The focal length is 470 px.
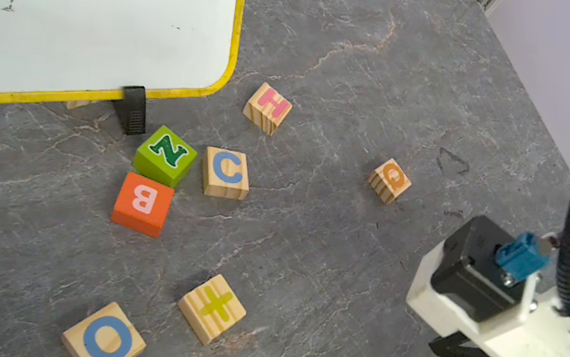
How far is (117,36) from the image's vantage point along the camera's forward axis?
0.312 metres

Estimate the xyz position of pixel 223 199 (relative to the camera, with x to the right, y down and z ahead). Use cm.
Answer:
(-4.4, 1.7, 35.2)

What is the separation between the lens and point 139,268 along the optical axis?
0.298 meters

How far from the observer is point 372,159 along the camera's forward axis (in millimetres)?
452

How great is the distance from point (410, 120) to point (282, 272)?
0.823 feet

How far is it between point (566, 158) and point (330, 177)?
0.470 metres

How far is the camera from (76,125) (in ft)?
1.084

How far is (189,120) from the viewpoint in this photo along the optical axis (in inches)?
14.75

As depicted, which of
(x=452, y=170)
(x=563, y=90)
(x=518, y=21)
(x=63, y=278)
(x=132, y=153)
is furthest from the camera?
(x=518, y=21)

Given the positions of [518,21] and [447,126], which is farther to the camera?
[518,21]

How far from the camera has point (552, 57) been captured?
2.303 ft

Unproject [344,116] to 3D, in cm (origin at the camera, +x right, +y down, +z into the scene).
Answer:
(5.9, -5.3, 46.4)

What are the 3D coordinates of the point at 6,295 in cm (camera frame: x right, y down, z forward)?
(-14.9, 6.1, 25.8)

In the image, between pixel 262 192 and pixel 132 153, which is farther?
pixel 262 192

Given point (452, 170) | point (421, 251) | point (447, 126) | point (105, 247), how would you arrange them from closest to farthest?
1. point (105, 247)
2. point (421, 251)
3. point (452, 170)
4. point (447, 126)

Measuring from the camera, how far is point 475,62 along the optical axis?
64.7 centimetres

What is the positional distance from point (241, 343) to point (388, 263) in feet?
0.504

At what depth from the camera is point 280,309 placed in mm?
326

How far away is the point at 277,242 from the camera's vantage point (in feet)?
1.161

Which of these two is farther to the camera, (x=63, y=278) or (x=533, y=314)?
(x=63, y=278)

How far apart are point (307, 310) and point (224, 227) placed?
8.2 centimetres

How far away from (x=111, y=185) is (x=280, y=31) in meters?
0.240

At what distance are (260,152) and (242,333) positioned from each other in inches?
5.69
